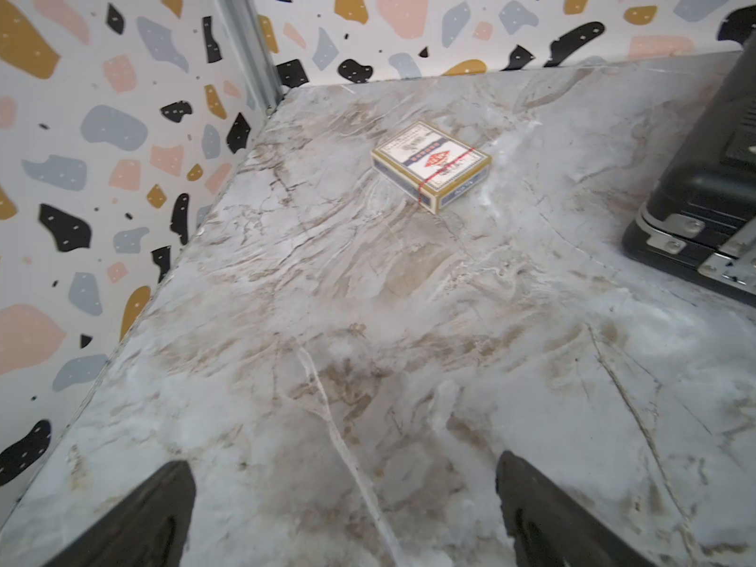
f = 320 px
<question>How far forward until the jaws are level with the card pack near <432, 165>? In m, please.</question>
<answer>0.22</answer>
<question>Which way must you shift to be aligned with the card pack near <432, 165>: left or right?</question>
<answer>right</answer>
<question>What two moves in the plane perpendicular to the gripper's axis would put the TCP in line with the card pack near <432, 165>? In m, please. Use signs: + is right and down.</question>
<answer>(0.07, -0.06)</answer>
